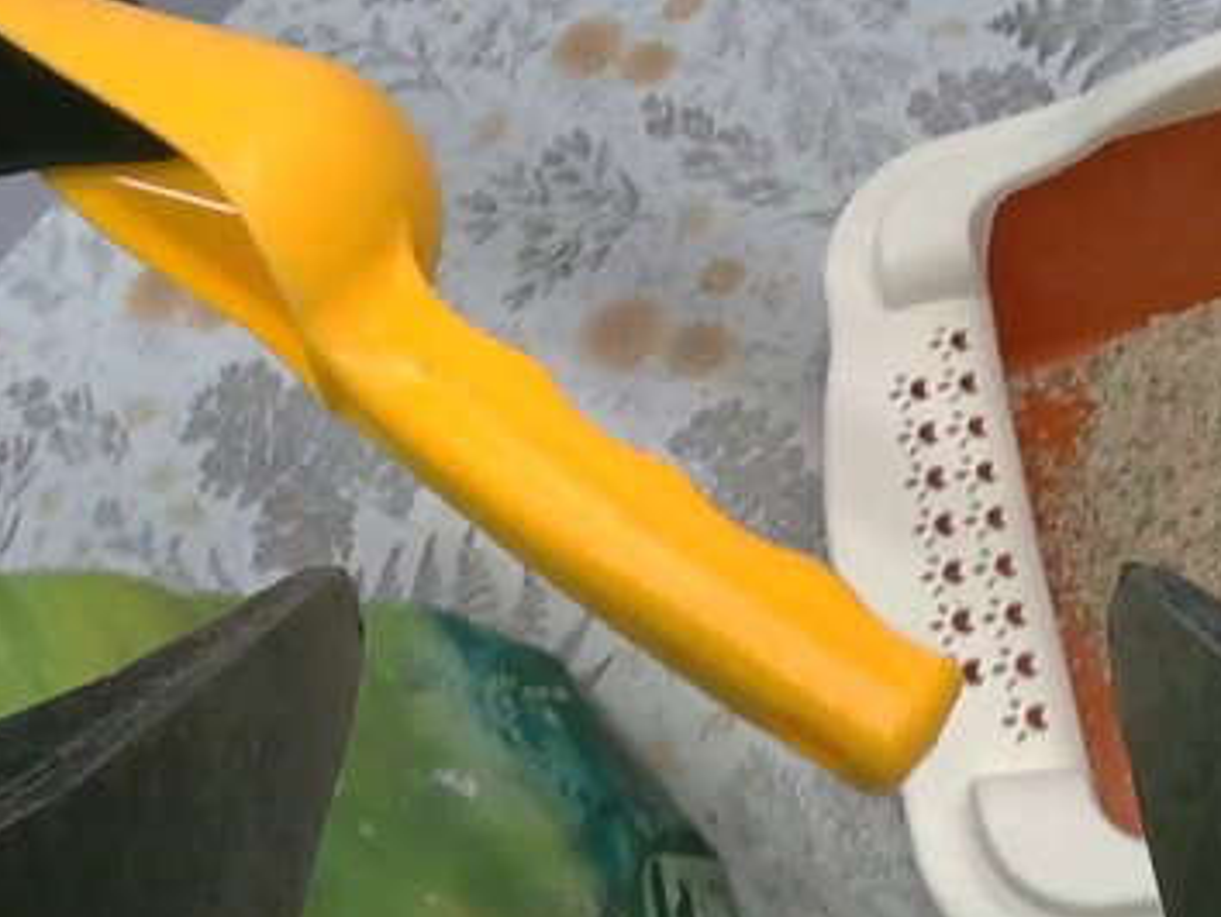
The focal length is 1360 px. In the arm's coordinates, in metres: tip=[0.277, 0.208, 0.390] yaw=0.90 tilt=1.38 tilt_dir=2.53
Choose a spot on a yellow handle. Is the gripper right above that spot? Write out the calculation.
Yellow handle: pixel (739, 615)
Spot straight below the gripper: (848, 732)
Offset right in the picture ~ -0.014 m
Offset up in the picture ~ 0.017 m
Picture right, in the arm's axes = (cos(yaw), sin(yaw)) = (cos(0.90), sin(0.90)) = (0.622, 0.783)
Picture up, in the arm's axes = (-sin(yaw), cos(yaw)) = (-0.783, 0.622)
Move = offset right * picture right + offset up * picture up = -0.014 * (0.622, 0.783) + 0.017 * (-0.783, 0.622) = (-0.022, 0.000) m
Goal = tip + move = (0.277, 0.208) + (-0.022, 0.000) = (0.255, 0.208) m
Length of the move = sqrt((-0.022)**2 + 0.000**2) = 0.022 m
Lined up (within 0.02 m)? 0.022 >= 0.02, so no
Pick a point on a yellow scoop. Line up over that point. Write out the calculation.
Yellow scoop: pixel (288, 212)
Spot straight below the gripper: (848, 732)
Offset right in the picture ~ -0.075 m
Offset up in the picture ~ 0.076 m
Picture right, in the arm's axes = (cos(yaw), sin(yaw)) = (cos(0.90), sin(0.90)) = (0.622, 0.783)
Picture up, in the arm's axes = (-sin(yaw), cos(yaw)) = (-0.783, 0.622)
Move = offset right * picture right + offset up * picture up = -0.075 * (0.622, 0.783) + 0.076 * (-0.783, 0.622) = (-0.106, -0.011) m
Goal = tip + move = (0.277, 0.208) + (-0.106, -0.011) = (0.171, 0.197) m
Length of the move = sqrt((-0.106)**2 + (-0.011)**2) = 0.107 m
Already lined up (within 0.02 m)? 0.107 >= 0.02, so no
